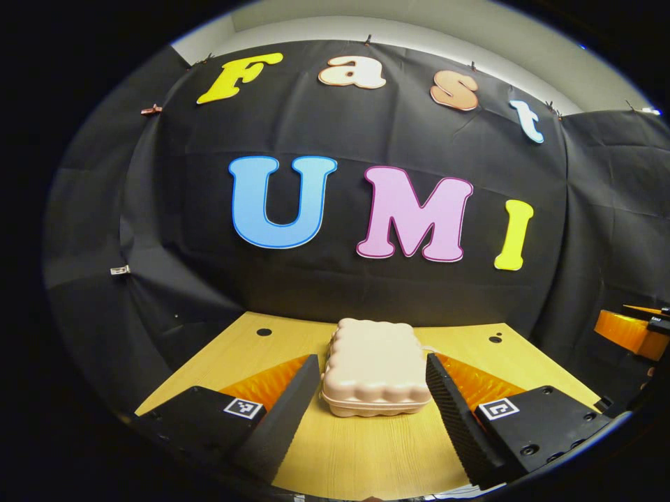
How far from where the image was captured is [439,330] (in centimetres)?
77.0

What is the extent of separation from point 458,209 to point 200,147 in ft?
3.164

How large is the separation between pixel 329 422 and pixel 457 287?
664 millimetres

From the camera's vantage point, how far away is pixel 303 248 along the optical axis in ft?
2.303

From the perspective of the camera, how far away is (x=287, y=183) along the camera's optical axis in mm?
656

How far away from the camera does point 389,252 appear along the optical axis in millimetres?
691

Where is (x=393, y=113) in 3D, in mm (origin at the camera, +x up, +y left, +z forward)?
(533, -175, 608)

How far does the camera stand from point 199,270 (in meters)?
0.736

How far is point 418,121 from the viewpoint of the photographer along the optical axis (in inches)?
24.04

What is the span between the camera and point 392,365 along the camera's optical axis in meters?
0.430

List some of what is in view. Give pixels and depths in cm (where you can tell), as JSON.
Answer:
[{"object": "wooden table", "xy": [375, 453]}, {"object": "small pink suitcase", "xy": [375, 376], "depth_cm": 39.7}]

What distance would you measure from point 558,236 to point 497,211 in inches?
17.35

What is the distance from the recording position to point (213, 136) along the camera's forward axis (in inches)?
24.78

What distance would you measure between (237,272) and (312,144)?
545 millimetres

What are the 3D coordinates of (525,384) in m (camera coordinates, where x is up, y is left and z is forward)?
(-0.473, -0.549, 0.369)
